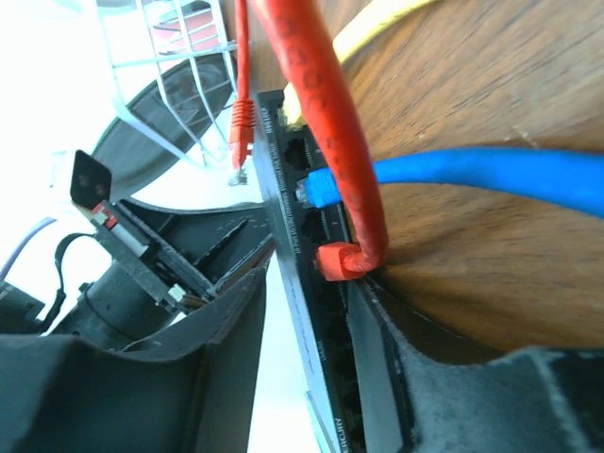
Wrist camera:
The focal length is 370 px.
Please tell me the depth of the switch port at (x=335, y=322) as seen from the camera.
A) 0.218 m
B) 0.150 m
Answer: B
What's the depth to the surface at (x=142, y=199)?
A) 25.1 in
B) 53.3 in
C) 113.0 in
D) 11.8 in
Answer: A
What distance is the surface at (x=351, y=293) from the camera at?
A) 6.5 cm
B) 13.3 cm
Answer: B
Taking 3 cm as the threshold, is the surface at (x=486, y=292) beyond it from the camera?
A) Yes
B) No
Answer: A
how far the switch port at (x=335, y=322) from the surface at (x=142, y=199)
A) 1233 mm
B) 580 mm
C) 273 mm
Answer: B
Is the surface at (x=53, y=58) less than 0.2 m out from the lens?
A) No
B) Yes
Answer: A
